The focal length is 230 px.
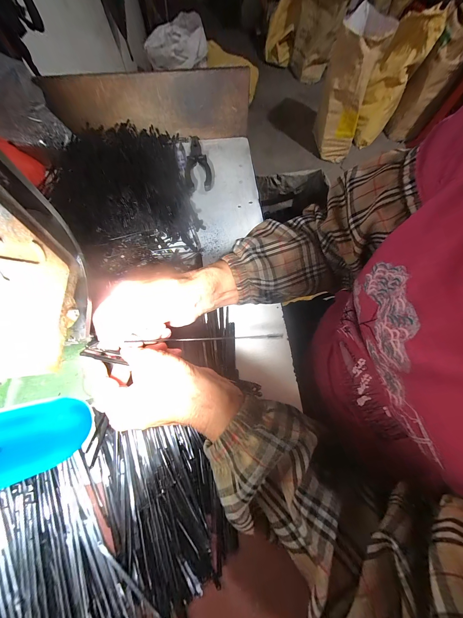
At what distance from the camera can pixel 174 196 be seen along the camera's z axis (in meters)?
0.408

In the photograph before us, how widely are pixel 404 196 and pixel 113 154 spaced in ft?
1.443

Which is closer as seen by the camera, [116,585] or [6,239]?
[6,239]

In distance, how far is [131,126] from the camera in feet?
1.605

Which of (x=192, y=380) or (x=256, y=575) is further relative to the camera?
(x=256, y=575)

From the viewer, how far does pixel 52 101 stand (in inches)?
16.88

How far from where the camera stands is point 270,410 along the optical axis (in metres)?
0.192

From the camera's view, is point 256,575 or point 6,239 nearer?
point 6,239

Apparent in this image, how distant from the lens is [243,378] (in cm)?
29.0

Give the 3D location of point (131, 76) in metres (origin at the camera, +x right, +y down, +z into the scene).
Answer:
(-0.182, -0.425, 0.416)

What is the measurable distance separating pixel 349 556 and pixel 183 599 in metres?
0.159

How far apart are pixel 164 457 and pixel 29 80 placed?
0.627m

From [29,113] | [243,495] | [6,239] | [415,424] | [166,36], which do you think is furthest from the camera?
[166,36]

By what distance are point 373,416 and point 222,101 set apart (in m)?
0.606

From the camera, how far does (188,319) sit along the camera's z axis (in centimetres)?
26.0

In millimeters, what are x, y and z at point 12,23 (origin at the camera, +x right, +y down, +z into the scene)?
(-499, -651, 520)

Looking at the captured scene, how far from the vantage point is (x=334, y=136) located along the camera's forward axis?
1.626 metres

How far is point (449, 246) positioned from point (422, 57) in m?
2.268

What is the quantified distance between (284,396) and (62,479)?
10.03 inches

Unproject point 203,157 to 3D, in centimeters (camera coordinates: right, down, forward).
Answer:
(-5.5, -30.4, 45.8)

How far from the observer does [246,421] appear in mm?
173

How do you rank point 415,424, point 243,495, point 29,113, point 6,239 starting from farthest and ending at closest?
point 29,113, point 415,424, point 243,495, point 6,239

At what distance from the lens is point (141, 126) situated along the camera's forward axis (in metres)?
0.490
